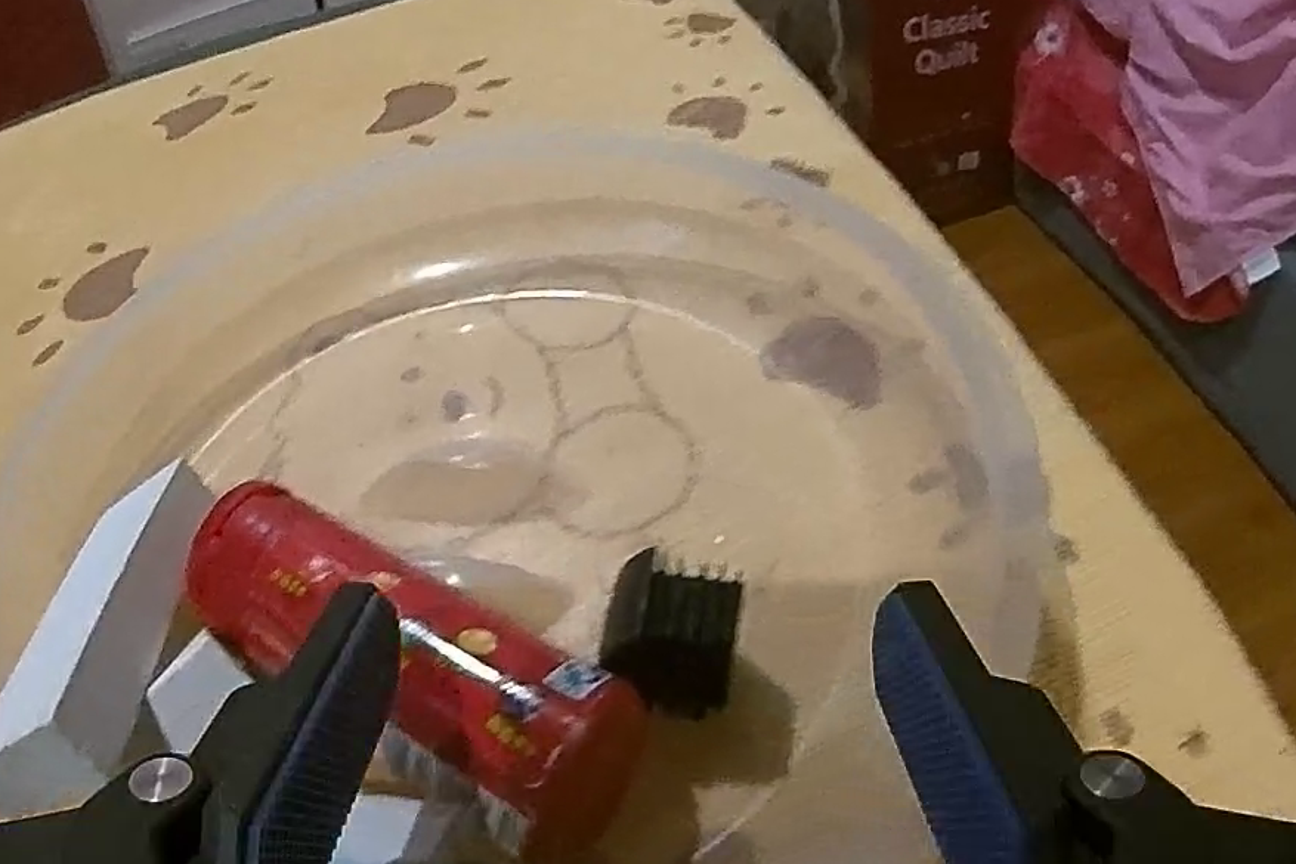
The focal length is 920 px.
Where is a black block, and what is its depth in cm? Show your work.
Position in the image: (673, 625)
Edge pixels: (604, 618), (735, 650)
Span in the image = sqrt((735 - 604)^2 + (650 - 618)^2) = 135 px
Actual span ≈ 2.1 cm
Depth = focal length * actual span / span in the image = 920 * 2.1 / 135 = 14.3 cm
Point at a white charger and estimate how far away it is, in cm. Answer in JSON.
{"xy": [380, 848], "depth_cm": 11.5}
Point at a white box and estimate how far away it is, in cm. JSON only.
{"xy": [92, 684], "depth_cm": 12.5}
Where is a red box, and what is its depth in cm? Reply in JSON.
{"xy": [916, 28], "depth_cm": 121.9}
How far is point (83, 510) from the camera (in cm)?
20.4
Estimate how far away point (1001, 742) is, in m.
0.077
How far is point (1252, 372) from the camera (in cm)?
94.6
